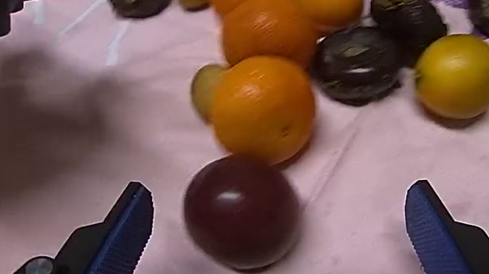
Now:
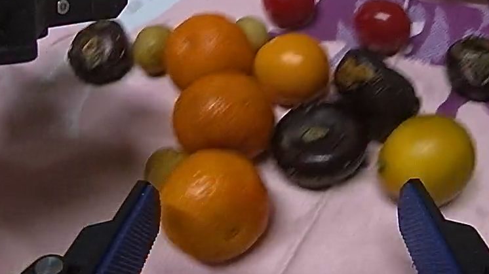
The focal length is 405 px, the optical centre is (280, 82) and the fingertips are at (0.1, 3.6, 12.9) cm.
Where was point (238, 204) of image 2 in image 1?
[291, 102]
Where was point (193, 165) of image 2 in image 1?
[246, 68]
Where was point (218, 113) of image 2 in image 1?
[268, 25]
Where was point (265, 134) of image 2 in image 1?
[309, 49]
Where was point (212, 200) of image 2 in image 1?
[267, 95]
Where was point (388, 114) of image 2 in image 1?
[420, 36]
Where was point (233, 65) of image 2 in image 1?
out of view
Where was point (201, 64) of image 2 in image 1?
out of view
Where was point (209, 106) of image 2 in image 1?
[259, 19]
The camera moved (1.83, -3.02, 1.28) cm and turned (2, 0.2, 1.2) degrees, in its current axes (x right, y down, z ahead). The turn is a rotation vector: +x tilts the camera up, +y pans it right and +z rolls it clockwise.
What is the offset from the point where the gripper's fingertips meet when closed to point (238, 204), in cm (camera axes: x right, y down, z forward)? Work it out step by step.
Match in image 1: (291, 102)
Lens distortion: small
With the camera's turn undone = (291, 102) rotated by (-2, -0.2, -1.2) degrees = (290, 116)
Shift in y = 116 - 204 = -88 px
Pixels from centre = 116 - 82 = 34 px
Depth = (focal length · move down - pixels from centre · move ahead) / shift = (405 · (-3.02) - 34 · 1.28) / (-88) = (-1223.1 - 43.52) / (-88) = -1266.62 / (-88) = 14.4 cm
Right of the camera ≈ -1.5 cm
Down from the camera ≈ 4.5 cm
From the fingertips = (right, down, depth) - fingertips = (-1.5, 4.5, 14.4) - (0.1, 3.6, 12.9) = (-1.6, 0.9, 1.5) cm
Is that point where the fingertips would close? maybe
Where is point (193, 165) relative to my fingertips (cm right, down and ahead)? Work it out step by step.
Match in image 1: (246, 68)
Lens distortion: small
With the camera's turn undone = (246, 68) rotated by (-2, -0.2, -1.2) degrees = (244, 83)
Shift in y = 83 - 165 = -82 px
Pixels from centre = 83 - 82 = 1 px
Depth = (focal length · move down - pixels from centre · move ahead) / shift = (405 · (-3.02) - 1 · 1.28) / (-82) = (-1223.1 - 1.28) / (-82) = -1224.38 / (-82) = 14.9 cm
Right of the camera ≈ -3.3 cm
Down from the camera ≈ 3.2 cm
From the fingertips = (right, down, depth) - fingertips = (-3.3, 3.2, 14.9) - (0.1, 3.6, 12.9) = (-3.4, -0.4, 2.0) cm
Is that point where the fingertips would close? no
